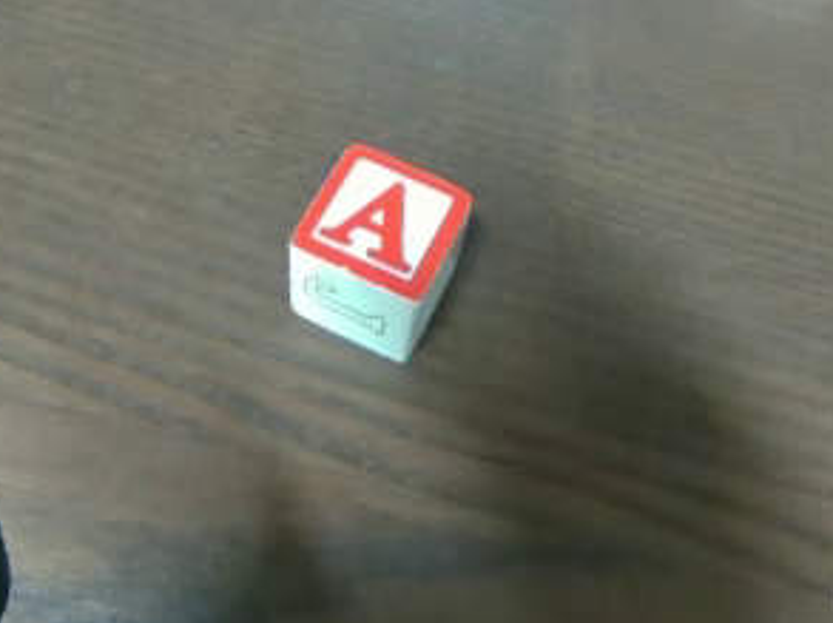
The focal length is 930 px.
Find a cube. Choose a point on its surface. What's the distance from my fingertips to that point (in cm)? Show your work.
Where the fingertips would meet: pixel (410, 542), depth ≈ 9.5 cm
Cube: pixel (376, 240), depth ≈ 18.7 cm
Ahead = object depth − fingertip depth = 18.7 − 9.5 = 9.2 cm
Right of the fingertips ≈ -0.8 cm
Down from the fingertips ≈ -2.9 cm
Straight-line distance = √(ahead² + right² + down²) = √(9.2² + (-0.8)² + (-2.9)²) = 9.7 cm
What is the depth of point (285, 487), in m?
0.19
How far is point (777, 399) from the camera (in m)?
0.21
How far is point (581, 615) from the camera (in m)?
0.18
